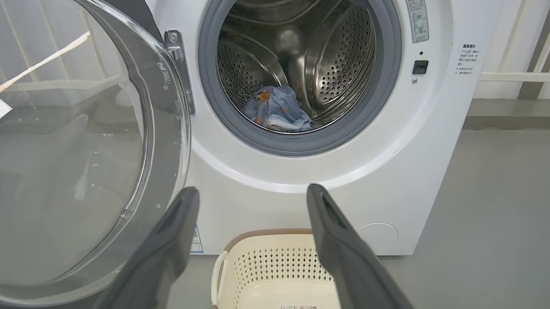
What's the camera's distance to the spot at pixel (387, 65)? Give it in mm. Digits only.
417
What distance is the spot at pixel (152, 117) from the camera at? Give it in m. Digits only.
0.321
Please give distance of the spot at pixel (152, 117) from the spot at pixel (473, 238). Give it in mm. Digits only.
783
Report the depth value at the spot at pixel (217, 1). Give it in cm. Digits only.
36.3
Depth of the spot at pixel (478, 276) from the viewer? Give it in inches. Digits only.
23.5
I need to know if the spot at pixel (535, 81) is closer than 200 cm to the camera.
Yes
